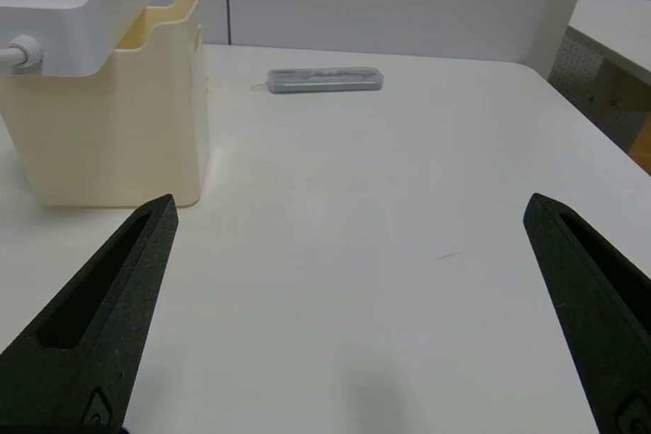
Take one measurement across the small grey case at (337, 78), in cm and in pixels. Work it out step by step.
Actual size ≈ 12.9 cm
Edge pixels: (267, 81), (383, 77)
Apparent size = sqrt((383 - 267)^2 + (81 - 77)^2) = 116 px
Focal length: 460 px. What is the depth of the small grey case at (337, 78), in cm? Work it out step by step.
Depth = focal length * actual size / apparent size = 460 * 12.9 / 116 = 51.2 cm
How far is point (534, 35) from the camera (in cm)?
59.7
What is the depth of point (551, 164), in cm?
40.6
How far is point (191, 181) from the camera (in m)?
0.312
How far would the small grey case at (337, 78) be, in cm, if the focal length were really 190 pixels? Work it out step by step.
Depth = focal length * actual size / apparent size = 190 * 12.9 / 116 = 21.1 cm
